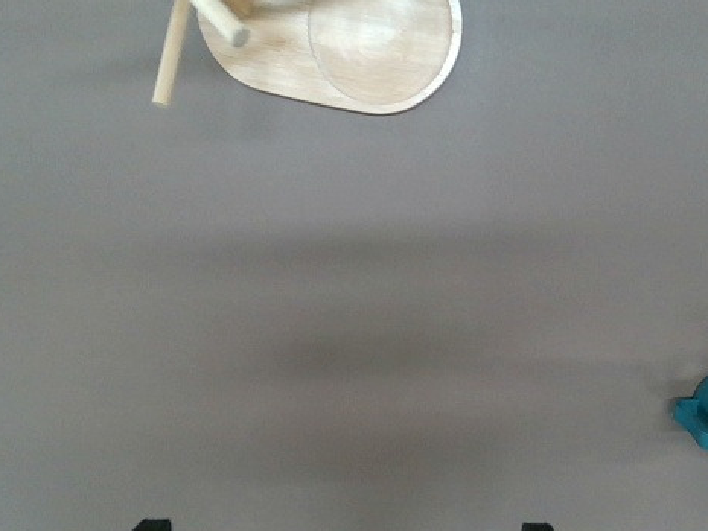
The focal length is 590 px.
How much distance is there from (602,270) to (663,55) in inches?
7.49

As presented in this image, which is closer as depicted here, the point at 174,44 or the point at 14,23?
the point at 174,44

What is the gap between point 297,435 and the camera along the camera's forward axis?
0.600m

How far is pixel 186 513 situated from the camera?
0.629 metres

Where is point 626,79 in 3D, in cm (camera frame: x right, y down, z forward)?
(23.4, -15.9, 50.4)

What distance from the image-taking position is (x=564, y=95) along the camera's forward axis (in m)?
0.510

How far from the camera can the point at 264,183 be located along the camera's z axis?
0.541 metres

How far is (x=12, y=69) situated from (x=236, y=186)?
0.208 m

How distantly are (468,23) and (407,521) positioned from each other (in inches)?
19.47

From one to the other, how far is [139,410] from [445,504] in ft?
1.097

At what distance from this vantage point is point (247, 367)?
584mm

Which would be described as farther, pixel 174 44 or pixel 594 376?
pixel 594 376

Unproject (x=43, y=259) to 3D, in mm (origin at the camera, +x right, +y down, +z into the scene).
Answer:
(-289, -5, 566)

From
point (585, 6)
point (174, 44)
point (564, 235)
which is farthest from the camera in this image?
point (564, 235)

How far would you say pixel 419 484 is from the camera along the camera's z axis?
1.993ft

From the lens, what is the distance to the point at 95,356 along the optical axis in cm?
58.8

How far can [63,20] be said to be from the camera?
0.517 m

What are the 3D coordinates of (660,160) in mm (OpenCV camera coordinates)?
(273, -94, 518)

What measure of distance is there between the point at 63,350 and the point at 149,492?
0.176 metres

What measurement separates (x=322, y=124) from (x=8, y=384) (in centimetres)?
40.6

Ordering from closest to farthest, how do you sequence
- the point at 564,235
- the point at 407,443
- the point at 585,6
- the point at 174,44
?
the point at 174,44, the point at 585,6, the point at 564,235, the point at 407,443

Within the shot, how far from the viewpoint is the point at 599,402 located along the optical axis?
57.6cm
